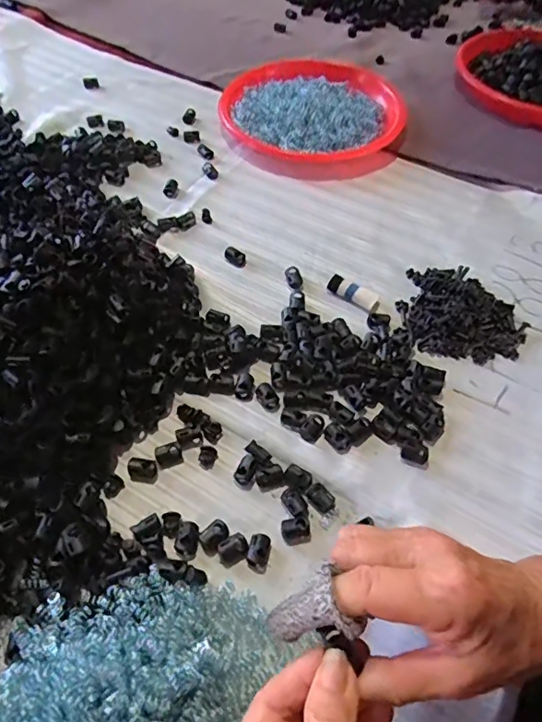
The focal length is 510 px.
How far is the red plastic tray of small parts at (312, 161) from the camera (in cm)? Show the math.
Edge pixels: (218, 118), (407, 118)
Physical span ≈ 23.7 cm
Span in the image = 407 − 218 = 189 px
Depth = focal length × physical span / span in the image = 510 × 23.7 / 189 = 64.0 cm
